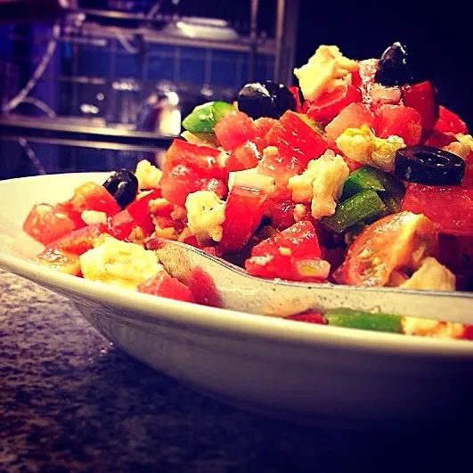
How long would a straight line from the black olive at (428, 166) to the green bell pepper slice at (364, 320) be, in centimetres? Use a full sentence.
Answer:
The green bell pepper slice at (364, 320) lies at a distance from the black olive at (428, 166) of about 6.3cm.
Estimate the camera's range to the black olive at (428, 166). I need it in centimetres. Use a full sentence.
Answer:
The picture puts the black olive at (428, 166) at a depth of 25.4cm.
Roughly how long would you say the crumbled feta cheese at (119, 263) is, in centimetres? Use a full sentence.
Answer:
The longest visible dimension of the crumbled feta cheese at (119, 263) is 2.2cm.
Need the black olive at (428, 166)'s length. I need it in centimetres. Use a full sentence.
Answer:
The longest measurement of the black olive at (428, 166) is around 1.8cm.
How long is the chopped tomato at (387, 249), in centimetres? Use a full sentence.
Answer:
The span of the chopped tomato at (387, 249) along its longest direction is 2.7cm.
